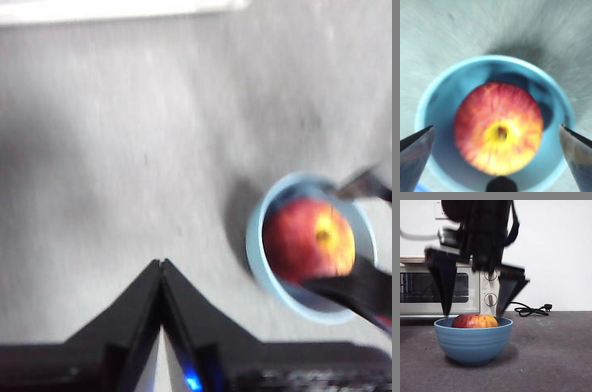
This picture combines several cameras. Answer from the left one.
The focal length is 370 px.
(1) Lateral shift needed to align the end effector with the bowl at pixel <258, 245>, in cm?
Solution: Estimate: 7.8 centimetres right.
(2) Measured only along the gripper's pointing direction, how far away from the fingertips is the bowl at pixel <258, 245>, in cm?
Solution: 16.1 centimetres forward.
